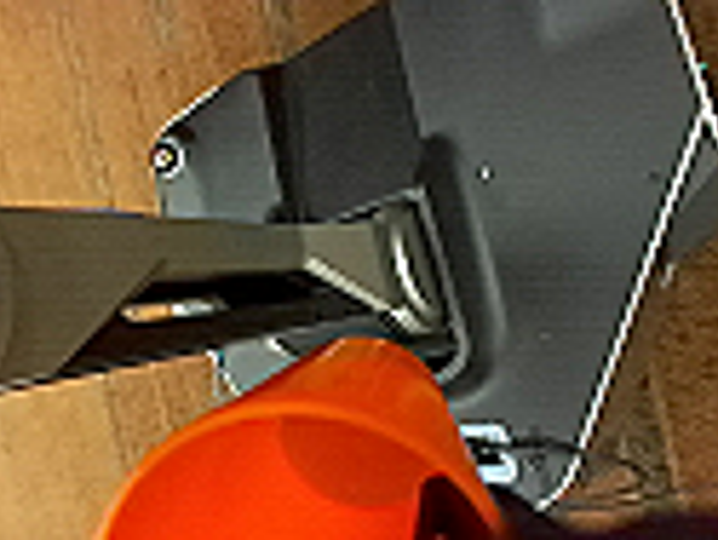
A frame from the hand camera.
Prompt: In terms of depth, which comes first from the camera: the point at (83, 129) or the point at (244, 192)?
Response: point at (244, 192)

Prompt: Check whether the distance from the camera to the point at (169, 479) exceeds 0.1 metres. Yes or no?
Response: Yes.

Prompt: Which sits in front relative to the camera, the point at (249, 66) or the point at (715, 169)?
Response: point at (715, 169)

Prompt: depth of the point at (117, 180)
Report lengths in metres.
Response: 1.25

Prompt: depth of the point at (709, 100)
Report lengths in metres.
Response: 0.37

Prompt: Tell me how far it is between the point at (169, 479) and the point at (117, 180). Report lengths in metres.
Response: 1.25

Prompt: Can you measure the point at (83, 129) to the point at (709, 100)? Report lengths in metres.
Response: 1.34

